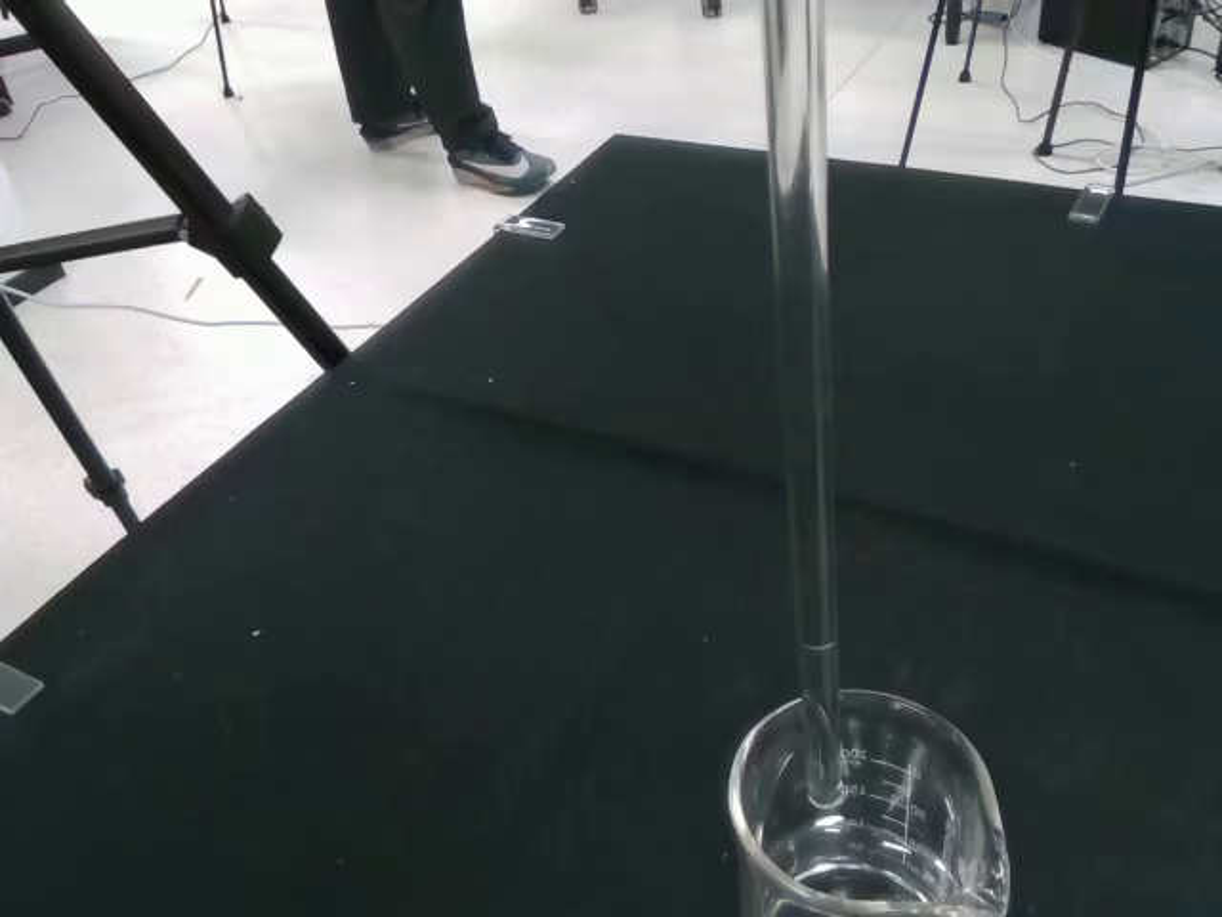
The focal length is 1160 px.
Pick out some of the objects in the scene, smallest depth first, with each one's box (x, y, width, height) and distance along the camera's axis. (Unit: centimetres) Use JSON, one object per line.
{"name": "clear glass beaker", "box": [729, 690, 281, 227], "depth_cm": 34.4}
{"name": "black tripod", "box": [0, 0, 348, 529], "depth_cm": 63.9}
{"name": "black sneaker", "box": [449, 132, 107, 65], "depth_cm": 238.7}
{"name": "black sneaker", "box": [361, 109, 72, 42], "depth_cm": 264.4}

